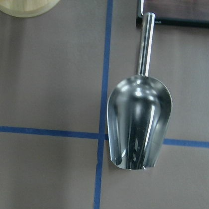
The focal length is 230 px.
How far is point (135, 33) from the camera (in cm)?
40.4
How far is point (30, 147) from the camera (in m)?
0.39
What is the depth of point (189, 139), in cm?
38.1
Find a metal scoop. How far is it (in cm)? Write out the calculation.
Position in the image: (139, 122)
Edge pixels: (116, 86), (171, 98)
Apparent size = sqrt((171 - 116)^2 + (98 - 86)^2) = 56 px
True size: about 8.4 cm
Distance = focal length * true size / apparent size = 230 * 8.4 / 56 = 34.5 cm
